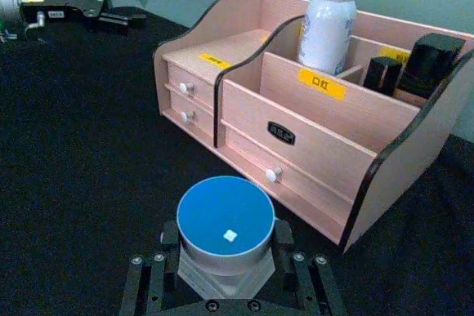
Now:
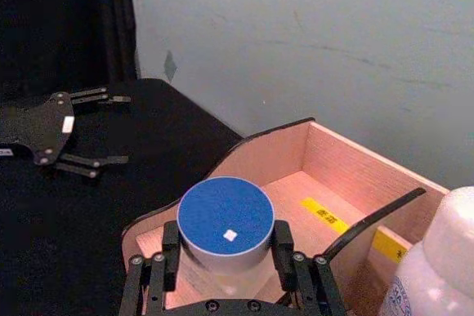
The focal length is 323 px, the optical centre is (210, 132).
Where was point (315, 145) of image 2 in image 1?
[266, 6]
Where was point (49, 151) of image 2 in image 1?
[92, 10]
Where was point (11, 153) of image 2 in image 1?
[62, 16]
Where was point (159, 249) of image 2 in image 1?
[176, 59]
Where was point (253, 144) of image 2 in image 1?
[224, 3]
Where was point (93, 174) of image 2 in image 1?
[125, 23]
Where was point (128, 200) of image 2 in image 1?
[134, 74]
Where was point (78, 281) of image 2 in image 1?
[114, 110]
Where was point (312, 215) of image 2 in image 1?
hidden
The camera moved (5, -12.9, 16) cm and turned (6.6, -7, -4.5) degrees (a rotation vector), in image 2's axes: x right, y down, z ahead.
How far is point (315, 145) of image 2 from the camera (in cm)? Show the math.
Match in image 1: (266, 6)
Lens distortion: small
With the camera's turn undone = (266, 6) rotated by (-6.6, 7, 4.5) degrees = (313, 50)
Disparity in y = 50 - 145 = -95 px
Pixels from centre = 50 - 132 = -82 px
Depth = (focal length × move down - pixels from centre × move ahead) / disparity = (323 × (-12.9) - (-82) × 16) / (-95) = (-4166.7 - (-1312)) / (-95) = -2854.7 / (-95) = 30.0 cm
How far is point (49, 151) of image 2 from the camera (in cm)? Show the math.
Match in image 1: (92, 10)
Lens distortion: small
With the camera's turn undone = (92, 10) rotated by (-6.6, 7, 4.5) degrees = (146, 48)
Disparity in y = 48 - 151 = -103 px
Pixels from centre = 48 - 132 = -84 px
Depth = (focal length × move down - pixels from centre × move ahead) / disparity = (323 × (-12.9) - (-84) × 16) / (-103) = (-4166.7 - (-1344)) / (-103) = -2822.7 / (-103) = 27.4 cm
